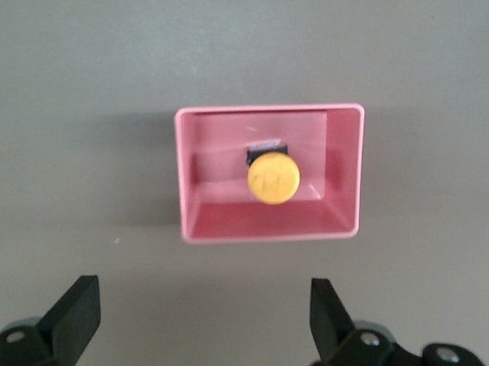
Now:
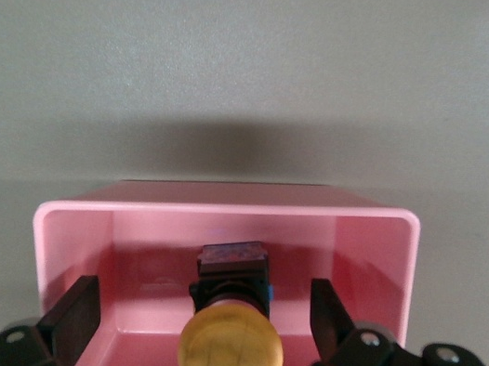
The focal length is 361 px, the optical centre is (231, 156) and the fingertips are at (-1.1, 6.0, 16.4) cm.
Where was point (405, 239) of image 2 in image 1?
[357, 121]
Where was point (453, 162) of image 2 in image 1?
[396, 88]
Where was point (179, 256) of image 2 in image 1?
[234, 154]
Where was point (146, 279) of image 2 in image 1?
[216, 169]
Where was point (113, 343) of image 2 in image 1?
[200, 208]
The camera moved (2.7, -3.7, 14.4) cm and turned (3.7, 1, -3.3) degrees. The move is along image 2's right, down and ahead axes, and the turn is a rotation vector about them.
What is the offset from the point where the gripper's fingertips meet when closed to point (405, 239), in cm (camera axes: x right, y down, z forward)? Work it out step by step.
Same point in image 1: (357, 121)
Lens distortion: small
With the camera's turn undone = (357, 121) rotated by (-3.7, -1, 3.3) degrees = (351, 152)
Shift in y = 152 − 239 = -87 px
Pixels from centre = 152 − 156 = -4 px
Depth = (focal length × move down − pixels from centre × move ahead) / shift = (361 × (-3.7) − (-4) × 14.4) / (-87) = (-1335.7 − (-57.6)) / (-87) = -1278.1 / (-87) = 14.7 cm
Right of the camera = (x − centre x) × depth / focal length = (405 − 231) × 14.7 / 361 = 7.1 cm
Down from the camera = (y − centre y) × depth / focal length = (239 − 156) × 14.7 / 361 = 3.4 cm
Offset = (right, down, depth) − fingertips = (7.1, 3.4, 14.7) − (-1.1, 6.0, 16.4) = (8.2, -2.6, -1.7) cm
Between the fingers? no
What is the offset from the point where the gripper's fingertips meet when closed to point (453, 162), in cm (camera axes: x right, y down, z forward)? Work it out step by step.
Same point in image 1: (396, 88)
Lens distortion: small
With the camera's turn undone = (396, 88) rotated by (-3.7, -1, 3.3) degrees = (390, 122)
Shift in x = 390 − 453 = -63 px
Pixels from centre = 390 − 231 = 159 px
Depth = (focal length × move right − pixels from centre × move ahead) / shift = (361 × 2.7 − 159 × 14.4) / (-63) = (974.7 − 2289.6) / (-63) = -1314.9 / (-63) = 20.9 cm
Right of the camera = (x − centre x) × depth / focal length = (453 − 231) × 20.9 / 361 = 12.9 cm
Down from the camera = (y − centre y) × depth / focal length = (162 − 156) × 20.9 / 361 = 0.3 cm
Offset = (right, down, depth) − fingertips = (12.9, 0.3, 20.9) − (-1.1, 6.0, 16.4) = (14.0, -5.7, 4.5) cm
Between the fingers? no
